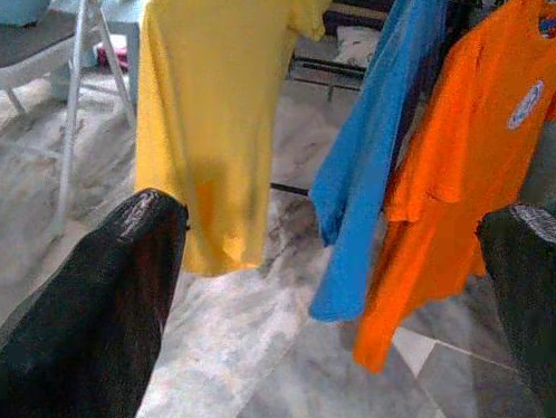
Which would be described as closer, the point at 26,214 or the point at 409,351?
the point at 409,351

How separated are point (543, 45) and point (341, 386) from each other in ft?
2.219

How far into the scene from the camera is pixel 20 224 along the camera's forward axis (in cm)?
109.7

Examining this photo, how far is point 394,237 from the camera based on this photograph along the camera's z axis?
702 millimetres

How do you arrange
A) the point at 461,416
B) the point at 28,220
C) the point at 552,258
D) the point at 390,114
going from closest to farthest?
the point at 552,258
the point at 390,114
the point at 461,416
the point at 28,220

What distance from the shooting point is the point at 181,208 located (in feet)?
0.330

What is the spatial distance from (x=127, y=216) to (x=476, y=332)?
1073mm

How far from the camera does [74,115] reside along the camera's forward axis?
1016 millimetres

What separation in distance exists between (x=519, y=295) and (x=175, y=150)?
52.3 cm

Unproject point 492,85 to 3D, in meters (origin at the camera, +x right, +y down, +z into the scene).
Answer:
(0.255, -0.147, 0.523)

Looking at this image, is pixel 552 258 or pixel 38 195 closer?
pixel 552 258

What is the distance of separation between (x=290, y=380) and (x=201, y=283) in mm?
292

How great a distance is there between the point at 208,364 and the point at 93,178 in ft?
2.063

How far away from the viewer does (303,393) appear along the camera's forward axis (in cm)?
86.8

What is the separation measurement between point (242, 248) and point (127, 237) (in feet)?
2.427

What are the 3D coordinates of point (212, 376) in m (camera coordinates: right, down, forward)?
(-0.124, 0.318, 0.877)

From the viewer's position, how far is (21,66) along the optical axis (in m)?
0.873

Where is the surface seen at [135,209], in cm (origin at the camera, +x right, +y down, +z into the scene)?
(-2.7, 0.0, 8.7)

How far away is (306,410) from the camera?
84.6cm

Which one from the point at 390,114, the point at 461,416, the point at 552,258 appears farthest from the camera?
the point at 461,416

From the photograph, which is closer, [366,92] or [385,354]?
[366,92]

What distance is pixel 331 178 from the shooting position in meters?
0.603

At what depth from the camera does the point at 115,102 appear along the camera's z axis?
1.503 meters
